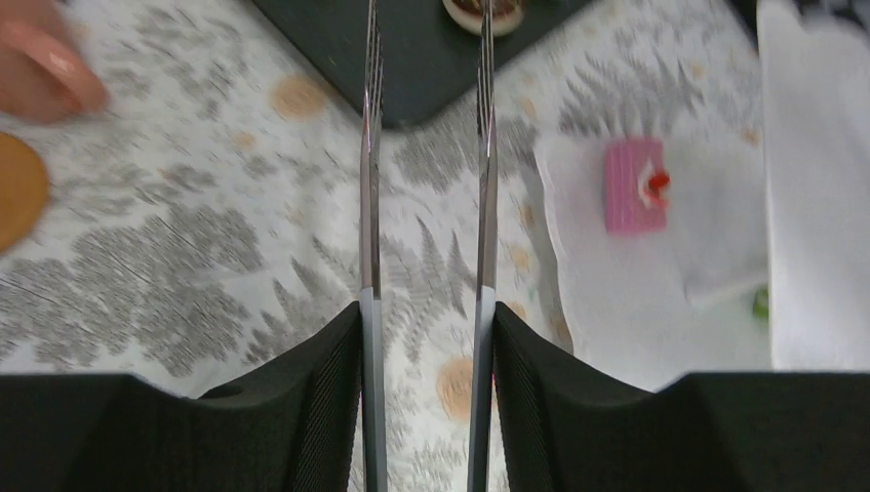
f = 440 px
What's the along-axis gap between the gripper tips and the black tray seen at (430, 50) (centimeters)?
about 27.2 centimeters
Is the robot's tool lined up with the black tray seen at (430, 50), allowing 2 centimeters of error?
no
